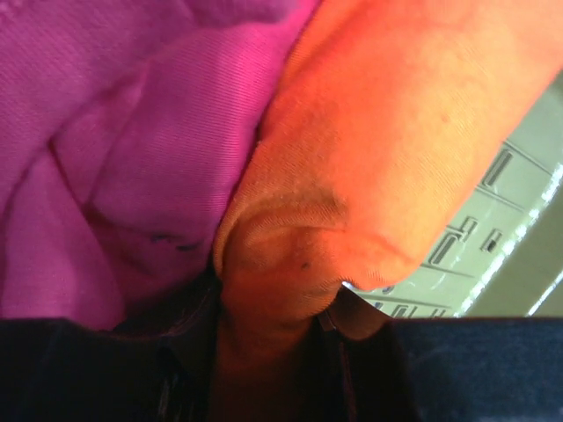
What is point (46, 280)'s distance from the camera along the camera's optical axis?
90 millimetres

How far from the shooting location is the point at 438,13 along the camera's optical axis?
9.6 cm

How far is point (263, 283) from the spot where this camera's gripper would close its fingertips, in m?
0.054

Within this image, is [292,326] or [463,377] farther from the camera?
[292,326]

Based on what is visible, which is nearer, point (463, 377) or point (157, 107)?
point (463, 377)

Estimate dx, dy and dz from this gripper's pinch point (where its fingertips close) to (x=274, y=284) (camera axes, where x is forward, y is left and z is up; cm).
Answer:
(-5.6, -0.4, 0.0)

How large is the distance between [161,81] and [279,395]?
0.312 feet

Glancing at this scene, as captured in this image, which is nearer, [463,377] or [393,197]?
[463,377]

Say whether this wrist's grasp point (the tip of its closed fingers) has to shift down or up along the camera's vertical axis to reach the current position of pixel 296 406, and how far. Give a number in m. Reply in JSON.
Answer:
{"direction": "down", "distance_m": 0.041}

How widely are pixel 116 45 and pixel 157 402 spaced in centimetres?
7.5

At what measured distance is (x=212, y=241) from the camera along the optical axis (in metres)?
0.103

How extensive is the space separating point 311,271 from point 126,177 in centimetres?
5.5

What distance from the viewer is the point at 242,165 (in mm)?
96

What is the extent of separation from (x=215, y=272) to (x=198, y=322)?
0.031 meters

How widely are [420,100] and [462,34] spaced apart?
2.5 centimetres

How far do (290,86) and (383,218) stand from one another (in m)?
0.044

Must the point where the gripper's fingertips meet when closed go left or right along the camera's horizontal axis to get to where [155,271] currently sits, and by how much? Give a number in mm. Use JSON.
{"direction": "left", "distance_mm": 33}

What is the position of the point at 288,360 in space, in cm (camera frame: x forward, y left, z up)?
(10.0, -0.1, -4.3)

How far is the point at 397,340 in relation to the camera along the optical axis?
0.109ft

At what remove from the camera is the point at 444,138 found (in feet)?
0.322

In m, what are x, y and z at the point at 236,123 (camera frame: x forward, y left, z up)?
(0.090, 0.012, 0.023)

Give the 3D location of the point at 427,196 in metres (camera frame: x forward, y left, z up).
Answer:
(0.098, -0.041, 0.005)

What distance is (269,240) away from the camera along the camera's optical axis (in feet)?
0.310

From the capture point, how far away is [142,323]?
0.243 feet

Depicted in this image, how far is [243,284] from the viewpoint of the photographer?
0.098 metres
